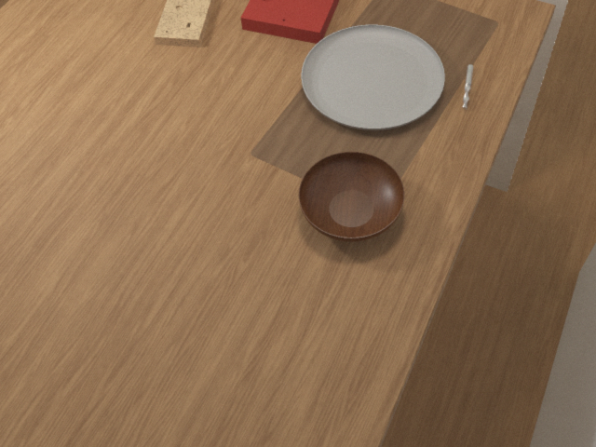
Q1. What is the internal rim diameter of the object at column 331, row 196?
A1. 15cm

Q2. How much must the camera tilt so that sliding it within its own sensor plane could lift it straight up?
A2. 57°

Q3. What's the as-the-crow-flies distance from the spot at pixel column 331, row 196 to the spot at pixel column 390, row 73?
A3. 27cm

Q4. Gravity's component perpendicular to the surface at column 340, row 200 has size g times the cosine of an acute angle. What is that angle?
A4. 0°

